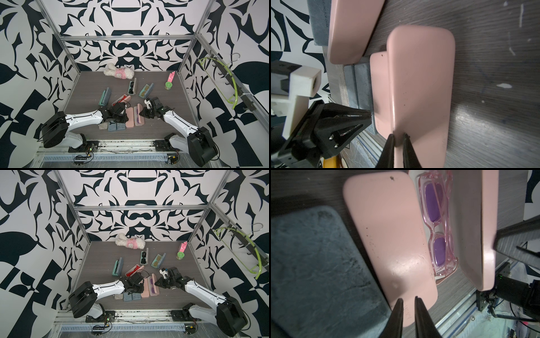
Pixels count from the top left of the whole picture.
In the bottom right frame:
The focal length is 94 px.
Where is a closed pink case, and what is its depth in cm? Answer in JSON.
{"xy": [387, 235], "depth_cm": 8.7}
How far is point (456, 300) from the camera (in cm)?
22.1
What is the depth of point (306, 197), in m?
0.08
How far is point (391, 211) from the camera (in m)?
0.09
